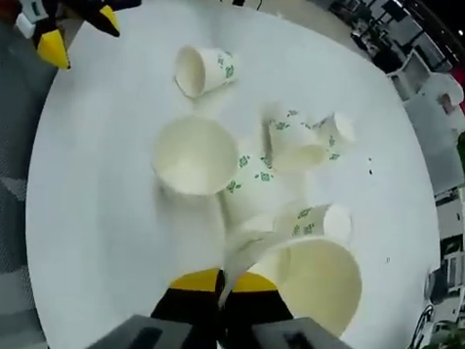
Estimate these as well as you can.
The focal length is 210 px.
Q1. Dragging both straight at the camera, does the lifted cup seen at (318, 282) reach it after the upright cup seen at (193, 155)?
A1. No.

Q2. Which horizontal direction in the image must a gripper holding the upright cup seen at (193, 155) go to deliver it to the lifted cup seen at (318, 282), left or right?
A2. Right.

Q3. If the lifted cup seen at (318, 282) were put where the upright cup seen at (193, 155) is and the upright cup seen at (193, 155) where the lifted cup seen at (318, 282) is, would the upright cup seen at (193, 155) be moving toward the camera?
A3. Yes.

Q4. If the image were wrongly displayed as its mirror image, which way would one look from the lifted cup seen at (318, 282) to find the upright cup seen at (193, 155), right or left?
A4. Right.

